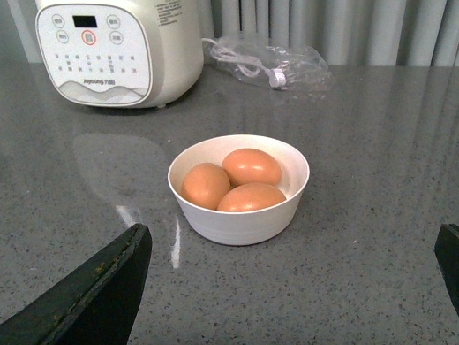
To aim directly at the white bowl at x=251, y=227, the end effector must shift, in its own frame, down.
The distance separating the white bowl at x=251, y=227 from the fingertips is 16.4 centimeters.
